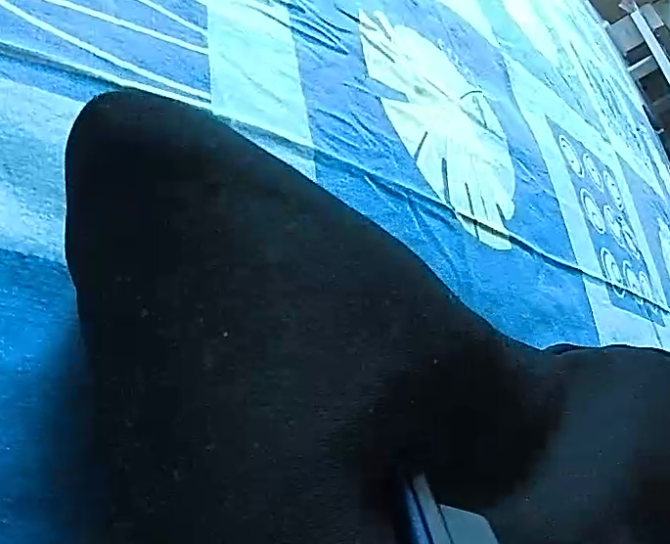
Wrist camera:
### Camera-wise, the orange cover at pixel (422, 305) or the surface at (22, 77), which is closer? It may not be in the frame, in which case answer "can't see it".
can't see it

### Where in the image do you see the black pants, and how far from the camera (in cm)? It may not be in the frame, in which case answer "can't see it".
(259, 307), 9.4 centimetres

